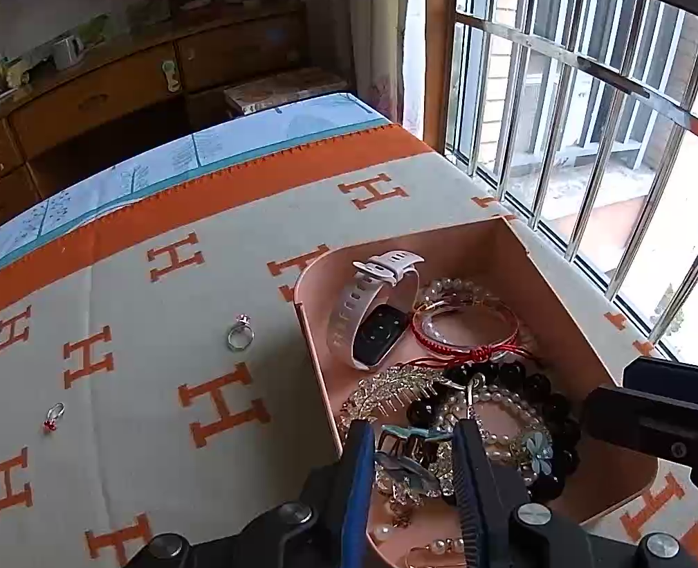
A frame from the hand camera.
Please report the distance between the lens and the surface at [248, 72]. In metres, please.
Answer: It's about 1.027m away.
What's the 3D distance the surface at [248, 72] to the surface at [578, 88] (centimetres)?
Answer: Looks like 81.8cm.
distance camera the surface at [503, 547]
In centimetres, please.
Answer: Depth: 6.5cm.
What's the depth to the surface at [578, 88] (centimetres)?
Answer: The camera is 59.2cm from the surface at [578, 88].
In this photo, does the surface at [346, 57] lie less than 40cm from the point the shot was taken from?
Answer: nope
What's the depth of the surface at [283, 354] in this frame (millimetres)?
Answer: Roughly 251mm.
